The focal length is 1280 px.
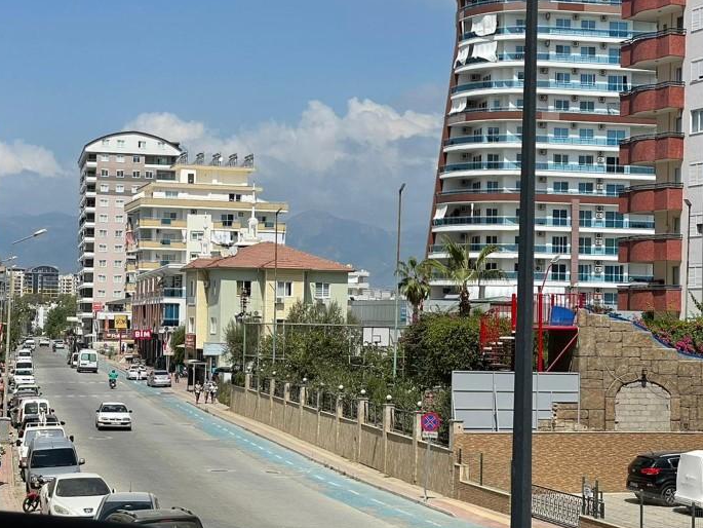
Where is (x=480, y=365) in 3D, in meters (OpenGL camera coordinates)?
(5.04, -3.94, -49.87)

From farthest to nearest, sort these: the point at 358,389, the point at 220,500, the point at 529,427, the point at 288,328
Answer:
the point at 288,328 > the point at 358,389 > the point at 220,500 > the point at 529,427

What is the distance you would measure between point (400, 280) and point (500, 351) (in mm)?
25636

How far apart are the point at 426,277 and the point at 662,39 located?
2114cm

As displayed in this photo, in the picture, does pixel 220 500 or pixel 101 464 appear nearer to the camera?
pixel 220 500

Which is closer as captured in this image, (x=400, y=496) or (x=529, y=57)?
(x=529, y=57)

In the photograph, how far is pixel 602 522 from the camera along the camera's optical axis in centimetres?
3060

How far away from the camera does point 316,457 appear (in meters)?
50.0

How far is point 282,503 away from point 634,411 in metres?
14.3

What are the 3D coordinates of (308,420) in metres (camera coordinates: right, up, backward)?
(-1.90, -6.91, -56.56)

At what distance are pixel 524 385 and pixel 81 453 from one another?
37656 millimetres

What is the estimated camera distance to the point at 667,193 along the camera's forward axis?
2166 inches

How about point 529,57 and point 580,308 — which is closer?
point 529,57

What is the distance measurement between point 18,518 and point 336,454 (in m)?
49.7

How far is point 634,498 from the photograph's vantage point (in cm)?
3989

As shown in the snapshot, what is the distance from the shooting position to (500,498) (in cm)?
3555

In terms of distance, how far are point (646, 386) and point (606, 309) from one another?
35.8 feet

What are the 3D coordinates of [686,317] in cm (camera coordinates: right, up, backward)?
(1400, -226, -5344)

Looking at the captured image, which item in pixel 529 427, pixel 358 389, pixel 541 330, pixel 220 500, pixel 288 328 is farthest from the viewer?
pixel 288 328

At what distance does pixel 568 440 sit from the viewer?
40.9 meters

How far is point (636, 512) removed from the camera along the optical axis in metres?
35.9

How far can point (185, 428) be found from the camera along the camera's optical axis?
6219cm

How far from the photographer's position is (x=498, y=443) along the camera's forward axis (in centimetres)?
3955
